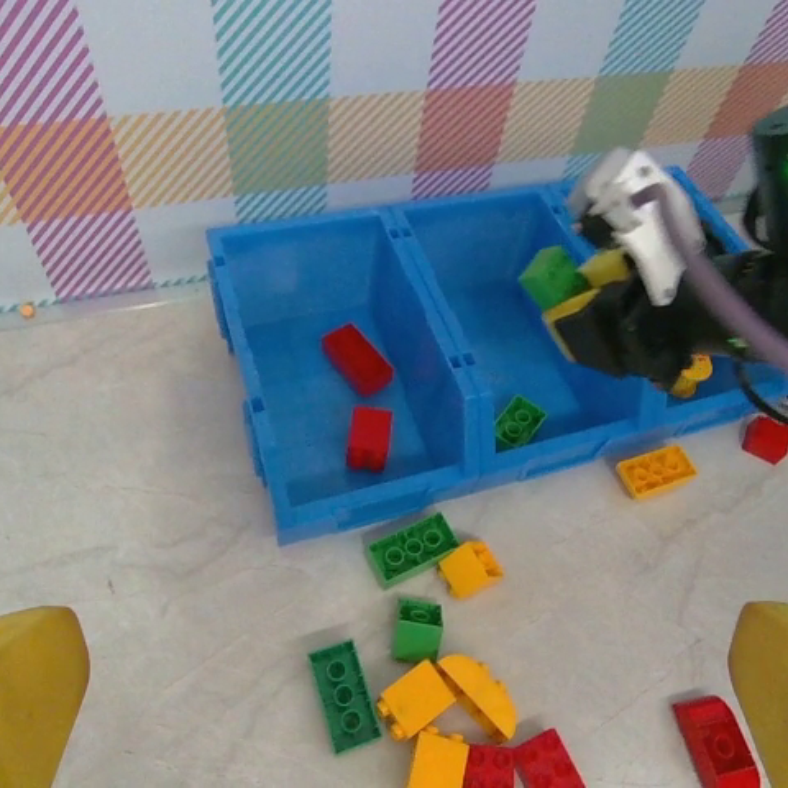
How long is the red brick seen at (357, 358) from one end to the other (inches)? Leave out the unit.
Answer:
2.8
Width of the red brick seen at (357, 358) please. (in inches) Leave out the unit.
Answer:
1.5
